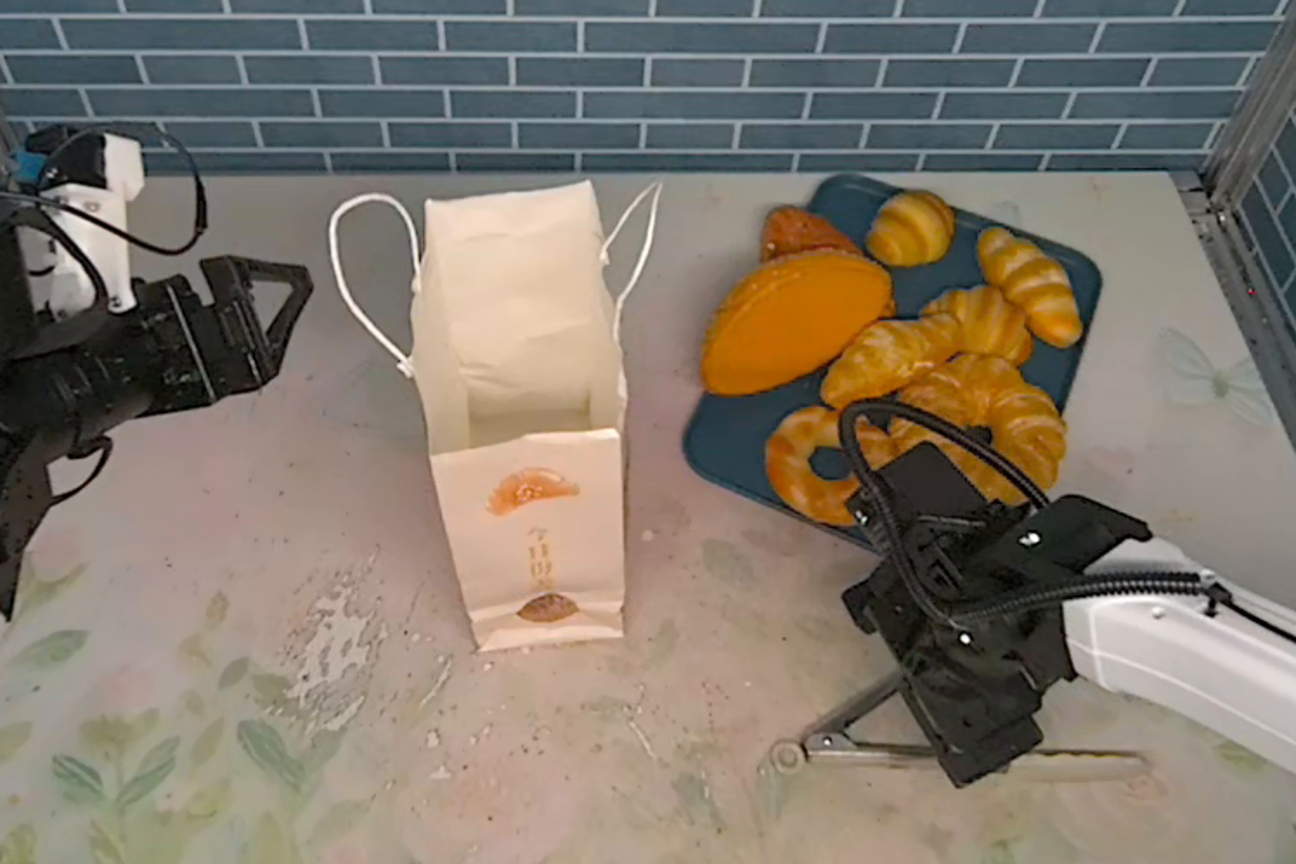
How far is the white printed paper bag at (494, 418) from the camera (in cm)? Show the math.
Physical size ≈ 34.0 cm
Endpoints: (494, 182), (494, 653)
Size in pixels = 653 - 182 = 471 px
Focal length ≈ 1280 px
Depth = focal length * physical size / size in pixels = 1280 * 34.0 / 471 = 92.4 cm
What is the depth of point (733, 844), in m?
0.849
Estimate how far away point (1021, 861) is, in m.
0.841
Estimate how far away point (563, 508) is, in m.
0.780
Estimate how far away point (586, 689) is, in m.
0.918
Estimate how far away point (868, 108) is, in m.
1.223
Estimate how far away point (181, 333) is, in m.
0.609
